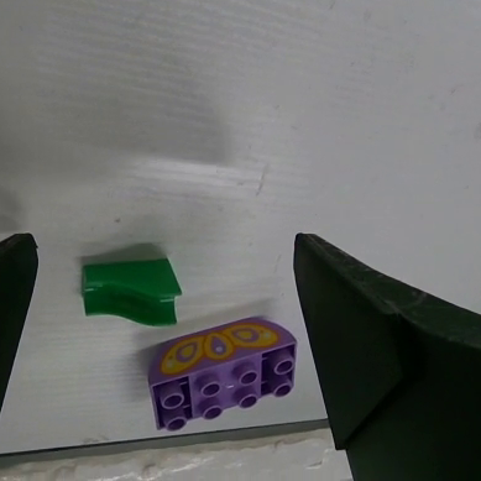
(1) What's the minimum gripper opening that fits around the green lego seen at (136,289) (mm)? A rough figure will do. Say it as you would aloud.
Solution: Twenty-one millimetres.
(2) Set the gripper width for the purple lego seen at (205,372): how wide is it (mm)? A rough figure will do. Say it as you would aloud.
Solution: Thirty-four millimetres.
(3) What length does the purple lego seen at (205,372) have (mm)? A rough figure will do. Say it as you would aloud.
Solution: Sixty-two millimetres.
(4) What length does the green lego seen at (136,289) have (mm)? A rough figure will do. Say it as you would aloud.
Solution: Thirty-five millimetres.
(5) Not the pixel distance, the real one: how far is the green lego seen at (136,289) from the purple lego seen at (205,372) (mm)? A rough figure will do. Say it as you would aloud.
Solution: Fifty-two millimetres.
(6) From where this photo was taken, how far away is the purple lego seen at (205,372) (mm)? A rough figure will do. Say it as you would aloud.
Solution: One hundred ninety-two millimetres.
